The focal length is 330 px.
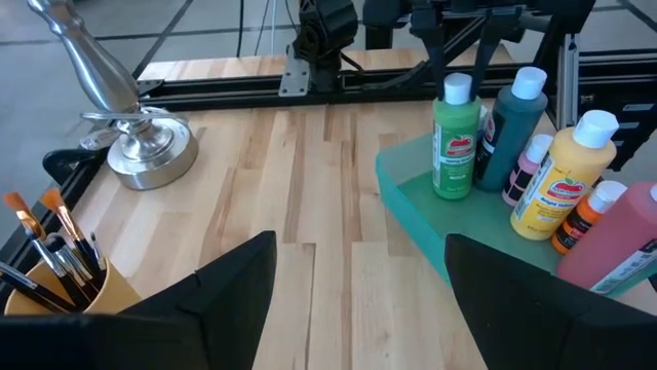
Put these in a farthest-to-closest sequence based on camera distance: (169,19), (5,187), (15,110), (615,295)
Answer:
1. (169,19)
2. (15,110)
3. (5,187)
4. (615,295)

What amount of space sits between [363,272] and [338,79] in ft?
1.152

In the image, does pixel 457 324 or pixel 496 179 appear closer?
pixel 457 324

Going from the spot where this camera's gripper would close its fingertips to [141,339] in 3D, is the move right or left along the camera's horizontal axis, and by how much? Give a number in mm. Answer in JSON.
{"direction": "left", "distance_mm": 35}

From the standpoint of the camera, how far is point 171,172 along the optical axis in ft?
1.608

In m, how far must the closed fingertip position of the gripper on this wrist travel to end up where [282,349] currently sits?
0.275

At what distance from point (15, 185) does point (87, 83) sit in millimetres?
1935

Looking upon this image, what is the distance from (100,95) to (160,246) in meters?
0.205

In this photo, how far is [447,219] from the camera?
16.50 inches

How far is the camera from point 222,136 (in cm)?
55.6

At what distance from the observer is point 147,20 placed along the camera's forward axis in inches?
113.74

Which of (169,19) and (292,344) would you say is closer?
(292,344)

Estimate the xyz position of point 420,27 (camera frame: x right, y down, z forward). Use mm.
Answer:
(84, -152, 312)

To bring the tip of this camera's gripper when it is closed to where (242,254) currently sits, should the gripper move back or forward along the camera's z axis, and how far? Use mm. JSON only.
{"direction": "back", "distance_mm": 22}

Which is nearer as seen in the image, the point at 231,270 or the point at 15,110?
the point at 231,270

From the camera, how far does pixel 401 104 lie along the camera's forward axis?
57.5cm

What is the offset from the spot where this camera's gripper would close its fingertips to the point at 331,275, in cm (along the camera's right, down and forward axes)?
(-1.0, 8.2, 27.4)

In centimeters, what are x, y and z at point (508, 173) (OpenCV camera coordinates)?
(21.9, -1.8, 40.8)

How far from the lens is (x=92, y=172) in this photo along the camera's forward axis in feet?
1.687

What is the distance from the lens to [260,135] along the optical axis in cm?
55.1

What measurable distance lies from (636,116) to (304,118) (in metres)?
0.576

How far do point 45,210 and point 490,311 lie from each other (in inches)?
22.58

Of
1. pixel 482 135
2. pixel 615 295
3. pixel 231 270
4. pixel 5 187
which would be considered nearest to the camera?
pixel 231 270

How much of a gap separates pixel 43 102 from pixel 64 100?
0.137 metres

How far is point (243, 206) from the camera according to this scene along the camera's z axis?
0.458 m

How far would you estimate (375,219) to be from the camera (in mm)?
428

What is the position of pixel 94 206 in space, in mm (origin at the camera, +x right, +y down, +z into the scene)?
(-342, 26, 476)
